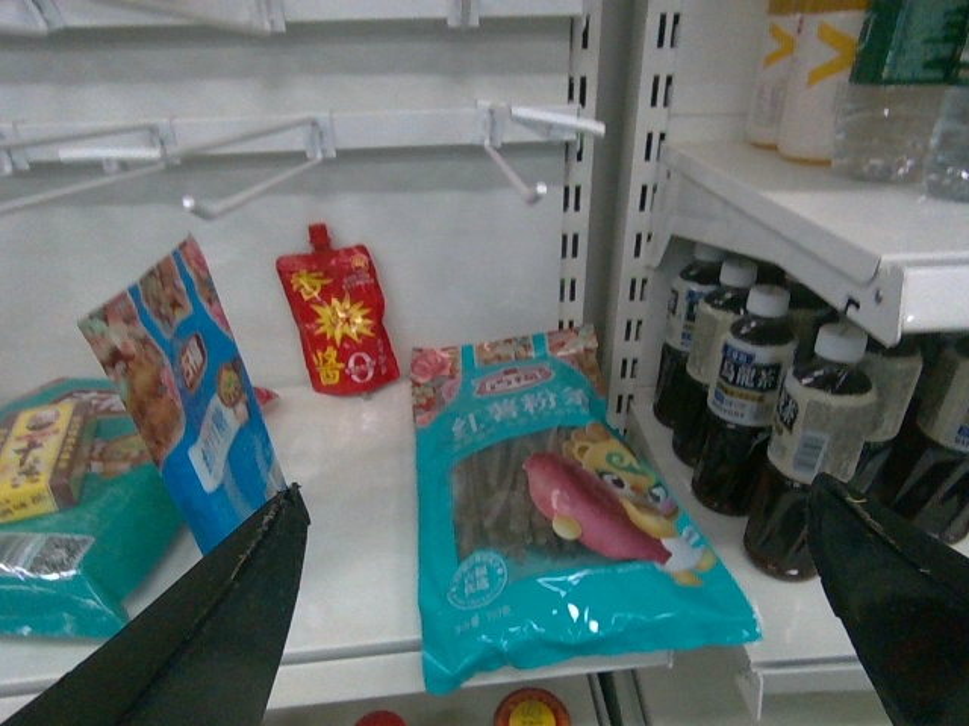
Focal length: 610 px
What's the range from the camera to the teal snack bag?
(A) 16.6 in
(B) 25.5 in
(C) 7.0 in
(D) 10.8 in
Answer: A
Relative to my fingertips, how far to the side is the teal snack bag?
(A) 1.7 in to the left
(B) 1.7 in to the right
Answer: B
